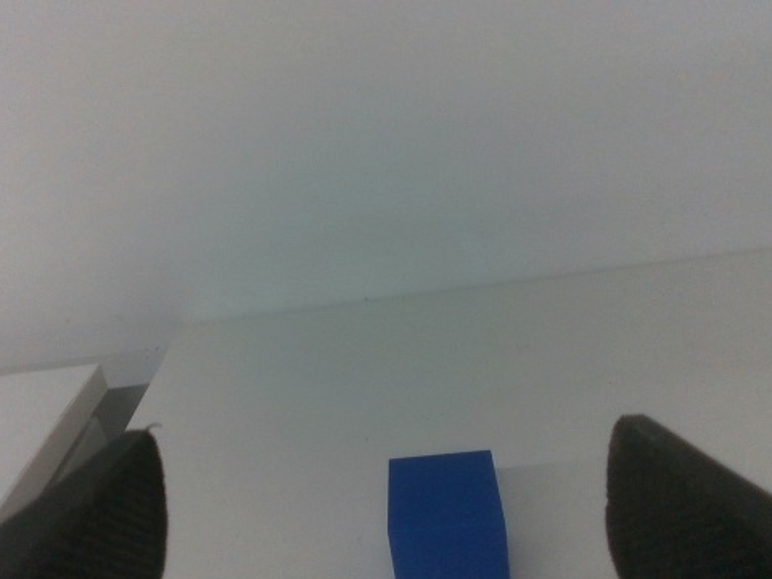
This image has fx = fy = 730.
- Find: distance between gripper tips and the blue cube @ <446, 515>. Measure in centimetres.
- 21.1 cm
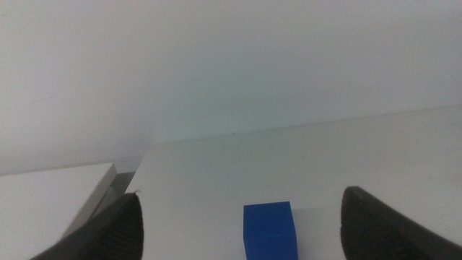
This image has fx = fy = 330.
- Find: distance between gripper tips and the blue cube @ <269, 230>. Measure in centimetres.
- 21.1 cm
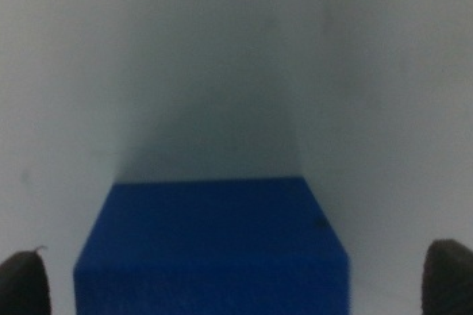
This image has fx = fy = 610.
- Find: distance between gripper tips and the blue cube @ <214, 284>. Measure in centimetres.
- 0.8 cm
